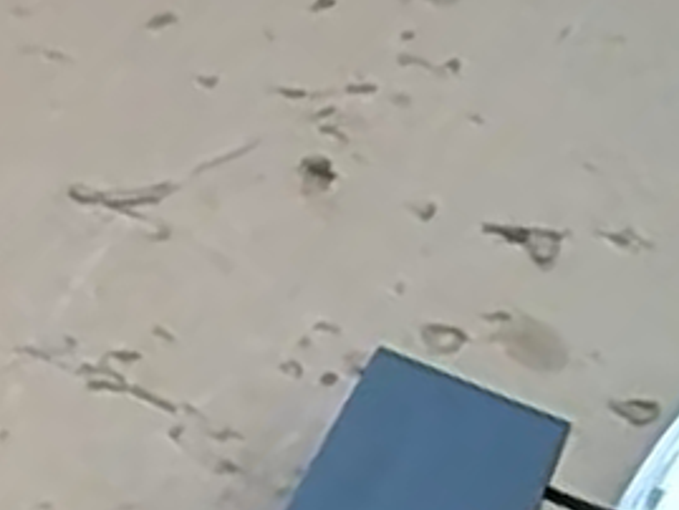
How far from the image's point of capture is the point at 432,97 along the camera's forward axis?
318 millimetres

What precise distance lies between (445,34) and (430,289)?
66 millimetres

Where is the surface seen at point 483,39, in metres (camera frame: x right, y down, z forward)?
(0.026, -0.040, 0.330)

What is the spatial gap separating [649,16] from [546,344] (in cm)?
9.3

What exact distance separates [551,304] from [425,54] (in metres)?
0.06

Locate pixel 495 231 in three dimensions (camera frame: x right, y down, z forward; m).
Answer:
(0.026, -0.004, 0.293)

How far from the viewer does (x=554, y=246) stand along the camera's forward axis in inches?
11.52

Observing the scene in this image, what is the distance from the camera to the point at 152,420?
0.836 feet

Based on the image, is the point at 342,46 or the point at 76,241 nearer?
the point at 76,241

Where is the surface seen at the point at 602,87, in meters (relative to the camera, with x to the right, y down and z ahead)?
(0.047, -0.030, 0.326)

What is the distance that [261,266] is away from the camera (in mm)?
279

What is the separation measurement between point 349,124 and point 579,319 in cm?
5.6

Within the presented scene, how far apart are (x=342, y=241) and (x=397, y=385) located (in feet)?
0.16

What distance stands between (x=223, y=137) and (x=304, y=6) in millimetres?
42

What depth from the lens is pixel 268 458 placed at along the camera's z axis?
9.90 inches

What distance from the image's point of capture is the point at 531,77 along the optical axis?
32.4 centimetres

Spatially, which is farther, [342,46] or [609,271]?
[342,46]

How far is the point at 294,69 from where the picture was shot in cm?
31.7

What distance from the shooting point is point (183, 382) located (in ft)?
0.85

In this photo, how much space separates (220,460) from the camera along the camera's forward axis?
0.25 m
